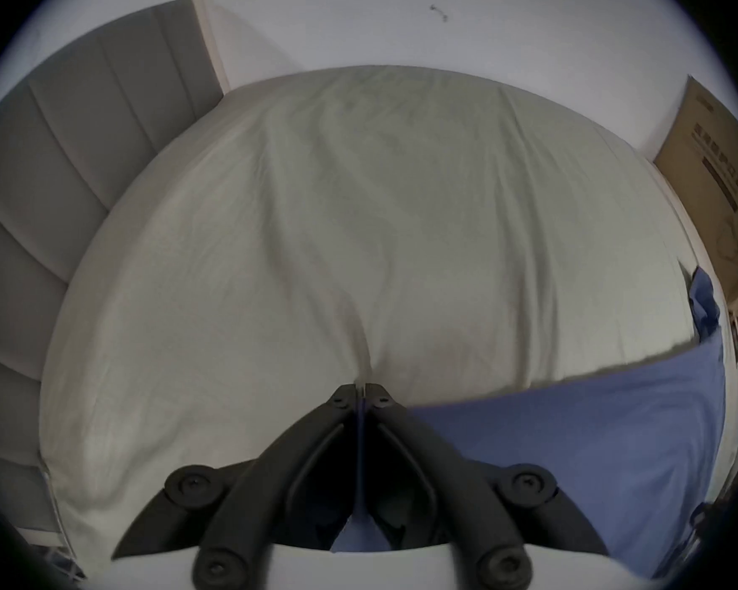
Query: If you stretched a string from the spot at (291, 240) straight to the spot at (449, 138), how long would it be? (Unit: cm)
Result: ~19.4 centimeters
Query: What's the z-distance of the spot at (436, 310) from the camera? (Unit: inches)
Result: That's 4.8 inches.
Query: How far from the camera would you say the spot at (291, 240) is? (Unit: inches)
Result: Close to 5.8 inches.
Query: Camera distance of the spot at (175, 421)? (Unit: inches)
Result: 3.8 inches from the camera.
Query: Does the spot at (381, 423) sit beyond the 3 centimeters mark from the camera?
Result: yes
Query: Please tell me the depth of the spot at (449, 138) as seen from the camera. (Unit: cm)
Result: That's 20.5 centimeters.
